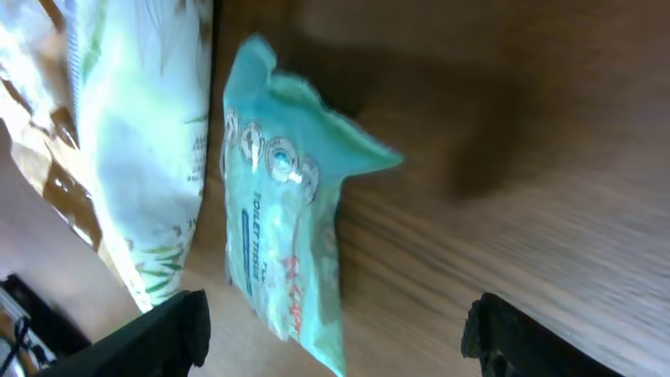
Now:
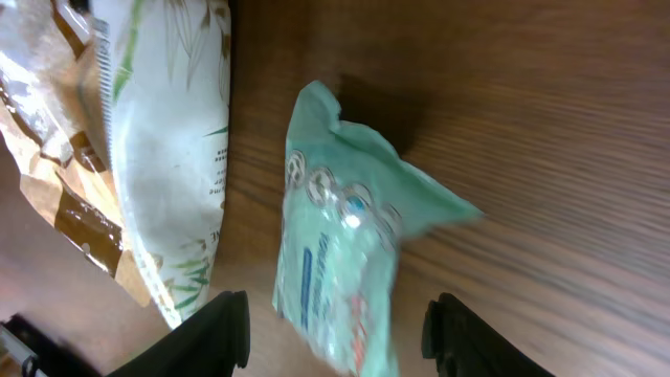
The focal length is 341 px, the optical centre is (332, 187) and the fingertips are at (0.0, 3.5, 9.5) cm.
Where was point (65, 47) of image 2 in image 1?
[47, 21]
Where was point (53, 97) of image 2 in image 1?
[35, 70]
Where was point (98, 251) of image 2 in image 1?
[83, 224]
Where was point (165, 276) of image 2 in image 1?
[136, 261]
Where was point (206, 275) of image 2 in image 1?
[180, 261]
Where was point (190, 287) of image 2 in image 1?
[160, 272]
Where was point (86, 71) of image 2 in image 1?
[65, 47]
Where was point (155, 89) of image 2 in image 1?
[125, 74]
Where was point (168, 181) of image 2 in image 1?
[140, 166]
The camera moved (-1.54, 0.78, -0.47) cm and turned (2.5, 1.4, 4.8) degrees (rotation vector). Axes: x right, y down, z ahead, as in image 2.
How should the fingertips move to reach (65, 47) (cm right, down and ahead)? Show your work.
In image 1: (47, 21)
Lens distortion: small
Corrected for the turn = (47, 21) rotated by (-2.5, -1.4, -4.8) degrees = (26, 60)
Parallax in x = 26 − 65 = -39 px
Pixels from centre = 26 − 332 = -306 px
Depth = (focal length × move right − pixels from centre × move ahead) / parallax = (341 × (-1.54) − (-306) × (-0.47)) / (-39) = (-525.14 − 143.82) / (-39) = -668.96 / (-39) = 17.2 cm
Right of the camera = (x − centre x) × depth / focal length = (65 − 332) × 17.2 / 341 = -13.5 cm
Down from the camera = (y − centre y) × depth / focal length = (47 − 187) × 17.2 / 341 = -7.1 cm
From the fingertips = (right, down, depth) − fingertips = (-13.5, -7.1, 17.2) − (0.0, 3.5, 9.5) = (-13.5, -10.6, 7.7) cm
Between the fingers? no
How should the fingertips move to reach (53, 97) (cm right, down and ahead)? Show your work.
In image 1: (35, 70)
Lens distortion: small
Corrected for the turn = (35, 70) rotated by (-2.5, -1.4, -4.8) degrees = (16, 110)
Parallax in x = 16 − 53 = -37 px
Pixels from centre = 16 − 332 = -316 px
Depth = (focal length × move right − pixels from centre × move ahead) / parallax = (341 × (-1.54) − (-316) × (-0.47)) / (-37) = (-525.14 − 148.52) / (-37) = -673.66 / (-37) = 18.2 cm
Right of the camera = (x − centre x) × depth / focal length = (53 − 332) × 18.2 / 341 = -14.9 cm
Down from the camera = (y − centre y) × depth / focal length = (97 − 187) × 18.2 / 341 = -4.8 cm
From the fingertips = (right, down, depth) − fingertips = (-14.9, -4.8, 18.2) − (0.0, 3.5, 9.5) = (-14.9, -8.3, 8.7) cm
Between the fingers? no
